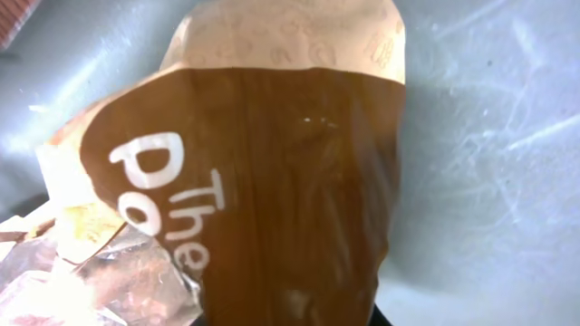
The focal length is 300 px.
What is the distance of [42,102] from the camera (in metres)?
0.15

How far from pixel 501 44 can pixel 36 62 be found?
0.20 metres

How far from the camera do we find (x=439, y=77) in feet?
0.36

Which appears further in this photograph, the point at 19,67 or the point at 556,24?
the point at 19,67

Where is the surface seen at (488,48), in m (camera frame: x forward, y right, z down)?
(0.103, 0.070, -0.041)

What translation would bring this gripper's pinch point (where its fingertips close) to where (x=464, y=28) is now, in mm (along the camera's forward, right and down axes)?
(7, 62, -81)

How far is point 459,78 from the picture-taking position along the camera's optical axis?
0.355 ft

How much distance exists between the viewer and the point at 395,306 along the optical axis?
155 millimetres

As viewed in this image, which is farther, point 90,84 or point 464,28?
point 90,84

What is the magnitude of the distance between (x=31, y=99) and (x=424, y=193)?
0.661ft

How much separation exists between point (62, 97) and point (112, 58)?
0.131ft

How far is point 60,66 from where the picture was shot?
141 millimetres

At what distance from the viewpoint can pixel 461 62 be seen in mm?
106

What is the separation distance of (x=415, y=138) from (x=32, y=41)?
182 mm

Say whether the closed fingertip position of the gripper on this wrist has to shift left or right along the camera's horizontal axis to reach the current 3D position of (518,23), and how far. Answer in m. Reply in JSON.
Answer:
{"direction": "right", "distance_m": 0.078}

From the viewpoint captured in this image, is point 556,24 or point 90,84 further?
point 90,84

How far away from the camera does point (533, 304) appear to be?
0.14m

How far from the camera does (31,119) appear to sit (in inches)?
6.21

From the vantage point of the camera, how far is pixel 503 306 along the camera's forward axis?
0.458 ft

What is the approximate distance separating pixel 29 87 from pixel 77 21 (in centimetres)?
5.0

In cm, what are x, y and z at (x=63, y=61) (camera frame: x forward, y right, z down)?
(14.0, -10.9, -4.9)

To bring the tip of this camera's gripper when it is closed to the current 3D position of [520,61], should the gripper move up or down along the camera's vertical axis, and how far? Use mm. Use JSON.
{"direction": "up", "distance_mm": 70}

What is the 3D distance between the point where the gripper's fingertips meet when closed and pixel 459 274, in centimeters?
9.4

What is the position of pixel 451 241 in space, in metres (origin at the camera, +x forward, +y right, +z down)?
(0.134, 0.073, 0.035)
